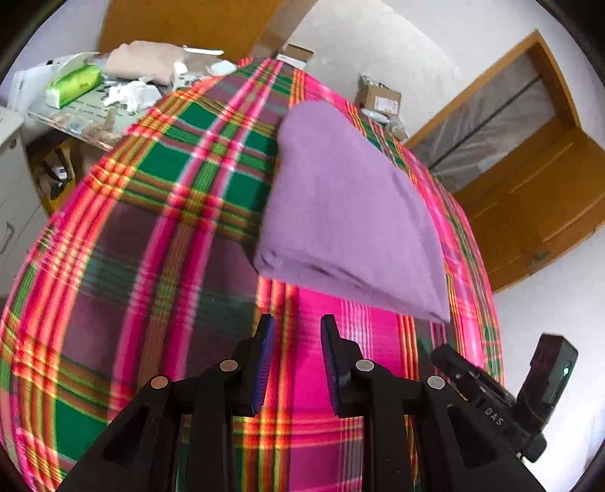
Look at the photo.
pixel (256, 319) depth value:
132 millimetres
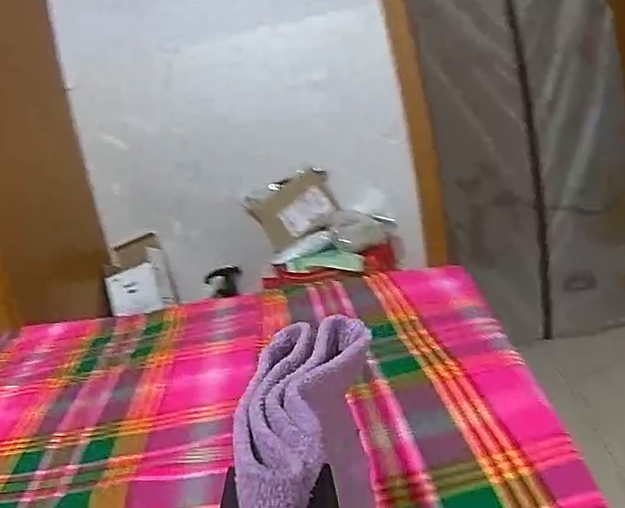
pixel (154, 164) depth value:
1538 millimetres
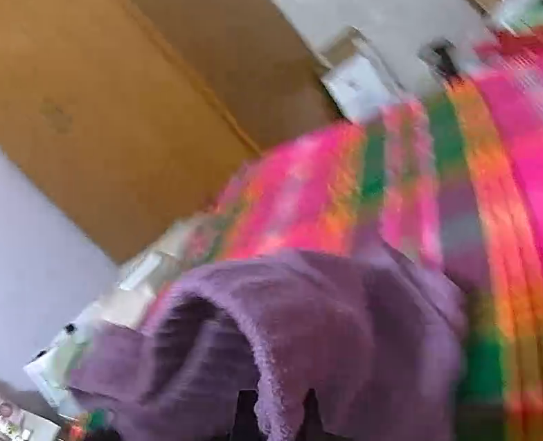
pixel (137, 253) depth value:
1369 millimetres
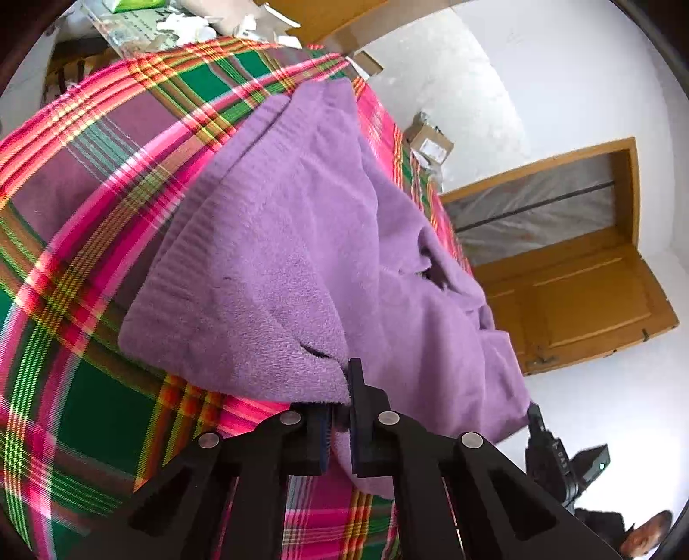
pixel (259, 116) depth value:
145 millimetres
